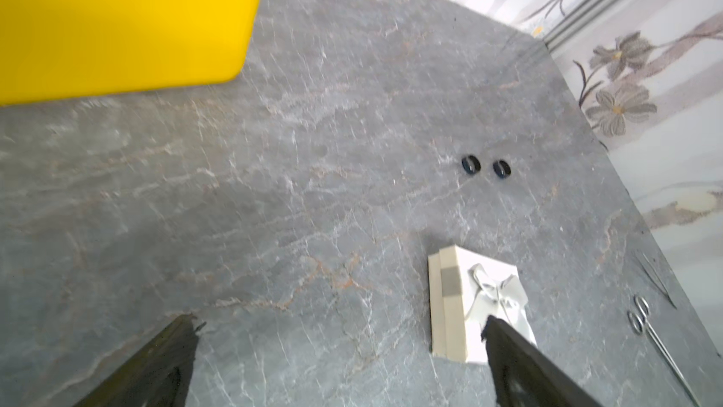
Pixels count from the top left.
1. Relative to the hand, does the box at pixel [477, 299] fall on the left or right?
right
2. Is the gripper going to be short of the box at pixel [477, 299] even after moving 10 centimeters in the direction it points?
no
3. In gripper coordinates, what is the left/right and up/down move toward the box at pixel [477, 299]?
right by 10.1 centimeters, down by 8.9 centimeters
